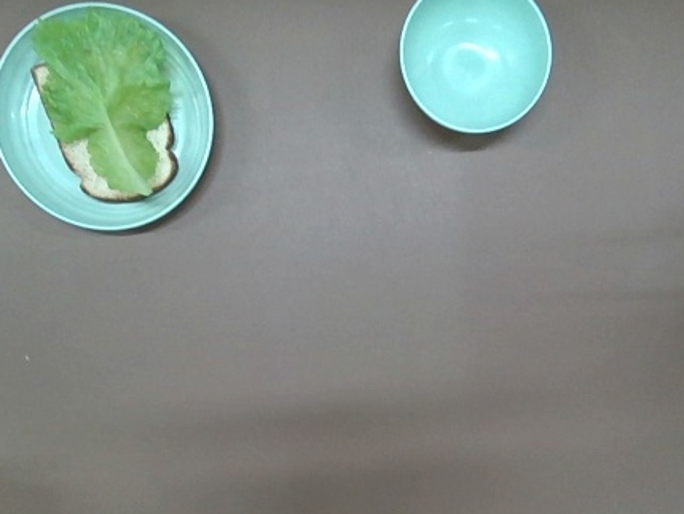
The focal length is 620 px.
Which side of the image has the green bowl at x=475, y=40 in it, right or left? right
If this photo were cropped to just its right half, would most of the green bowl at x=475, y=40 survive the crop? yes
